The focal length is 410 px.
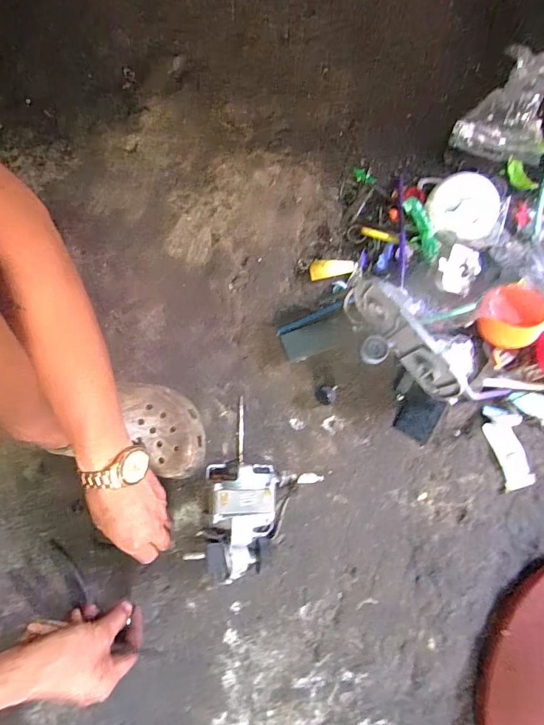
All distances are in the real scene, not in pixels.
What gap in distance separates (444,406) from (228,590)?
1.206 feet

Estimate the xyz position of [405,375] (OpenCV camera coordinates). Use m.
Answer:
(0.183, 0.018, 0.554)

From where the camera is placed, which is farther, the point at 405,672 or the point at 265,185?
the point at 265,185

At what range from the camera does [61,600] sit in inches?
19.70

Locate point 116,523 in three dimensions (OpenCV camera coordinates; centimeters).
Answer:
(-16.6, 17.2, 43.4)

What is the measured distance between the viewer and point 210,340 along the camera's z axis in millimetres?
586

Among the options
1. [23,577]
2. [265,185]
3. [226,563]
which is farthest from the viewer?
[265,185]

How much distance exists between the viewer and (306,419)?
55.9 cm

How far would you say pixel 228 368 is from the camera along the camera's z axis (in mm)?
577

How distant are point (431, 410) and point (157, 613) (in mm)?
436

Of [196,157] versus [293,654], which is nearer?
[293,654]

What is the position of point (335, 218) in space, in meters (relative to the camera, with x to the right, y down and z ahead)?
(0.096, -0.217, 0.611)

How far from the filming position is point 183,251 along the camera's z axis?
61.5cm

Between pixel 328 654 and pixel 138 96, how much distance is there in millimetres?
866

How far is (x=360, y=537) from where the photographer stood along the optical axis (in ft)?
1.70

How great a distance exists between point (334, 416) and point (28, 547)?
43.0cm

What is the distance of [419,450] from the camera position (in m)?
0.54

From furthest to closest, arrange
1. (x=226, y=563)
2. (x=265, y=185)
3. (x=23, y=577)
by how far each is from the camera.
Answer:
(x=265, y=185) > (x=23, y=577) > (x=226, y=563)

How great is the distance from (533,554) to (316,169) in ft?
2.01

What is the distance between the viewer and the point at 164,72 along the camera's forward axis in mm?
685

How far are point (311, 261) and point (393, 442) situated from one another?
283 millimetres

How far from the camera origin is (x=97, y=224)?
0.62 meters

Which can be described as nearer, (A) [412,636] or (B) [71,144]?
(A) [412,636]
